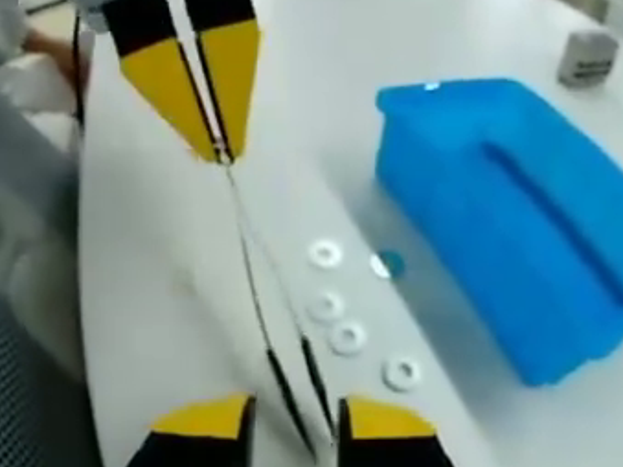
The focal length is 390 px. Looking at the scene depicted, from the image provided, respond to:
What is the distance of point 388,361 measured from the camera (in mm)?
158

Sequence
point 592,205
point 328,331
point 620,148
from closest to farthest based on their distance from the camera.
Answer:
point 328,331
point 592,205
point 620,148

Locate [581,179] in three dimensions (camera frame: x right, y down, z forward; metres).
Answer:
(0.168, -0.030, 0.199)

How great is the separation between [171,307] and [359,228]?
10.3 cm

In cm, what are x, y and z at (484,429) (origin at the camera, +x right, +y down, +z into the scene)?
(7.2, 8.2, 13.7)

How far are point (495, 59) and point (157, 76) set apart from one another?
0.412 m

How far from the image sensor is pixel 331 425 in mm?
138

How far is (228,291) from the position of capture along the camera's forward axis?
174mm

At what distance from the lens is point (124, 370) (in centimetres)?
14.4

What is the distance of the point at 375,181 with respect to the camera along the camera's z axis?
23.1cm

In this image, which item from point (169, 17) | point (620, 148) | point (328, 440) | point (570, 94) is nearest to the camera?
point (169, 17)

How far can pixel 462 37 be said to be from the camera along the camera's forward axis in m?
0.426

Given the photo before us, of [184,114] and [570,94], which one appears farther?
[570,94]

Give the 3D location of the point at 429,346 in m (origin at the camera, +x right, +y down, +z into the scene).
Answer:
(0.052, 0.050, 0.163)

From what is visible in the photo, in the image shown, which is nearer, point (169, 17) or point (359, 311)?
point (169, 17)

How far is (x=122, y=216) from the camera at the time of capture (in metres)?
0.198

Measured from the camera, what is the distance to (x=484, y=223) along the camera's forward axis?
0.153 meters

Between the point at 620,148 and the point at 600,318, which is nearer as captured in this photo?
the point at 600,318

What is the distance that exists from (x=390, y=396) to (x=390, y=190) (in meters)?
0.118

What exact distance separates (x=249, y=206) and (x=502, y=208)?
0.151 m

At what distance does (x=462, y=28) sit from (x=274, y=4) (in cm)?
25.7

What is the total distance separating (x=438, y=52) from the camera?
1.243 feet
